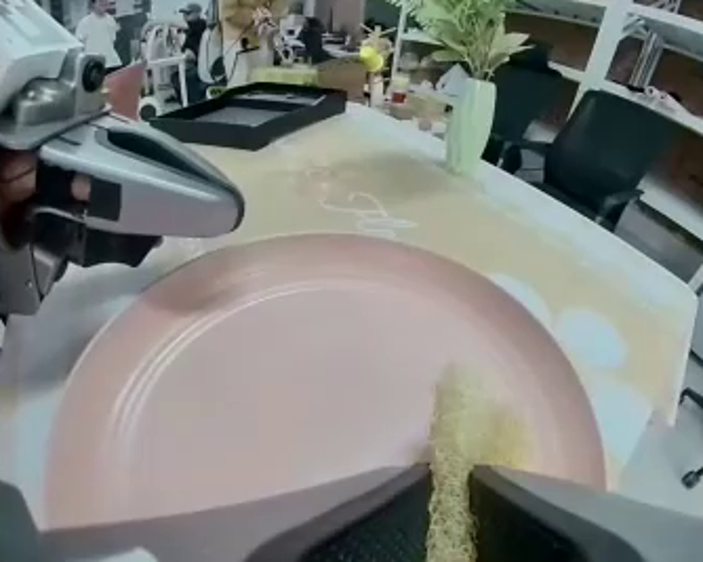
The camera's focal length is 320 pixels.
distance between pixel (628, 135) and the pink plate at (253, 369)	62.8 in
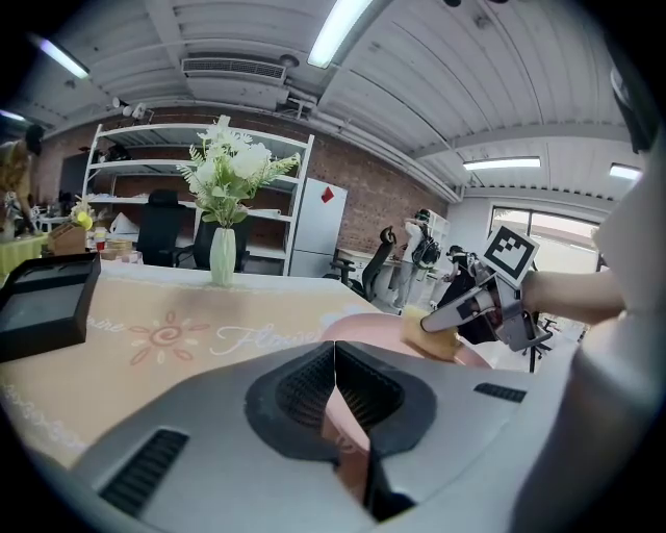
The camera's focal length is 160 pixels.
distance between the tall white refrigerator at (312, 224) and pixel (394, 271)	65.9 in
